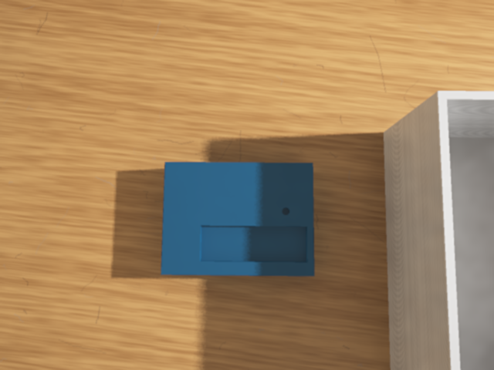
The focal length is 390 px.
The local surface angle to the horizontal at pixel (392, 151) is 90 deg.
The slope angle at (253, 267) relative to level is 0 deg.
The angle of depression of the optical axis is 83 deg.
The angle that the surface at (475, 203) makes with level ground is 0 deg.
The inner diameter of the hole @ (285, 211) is 0.2 inches.
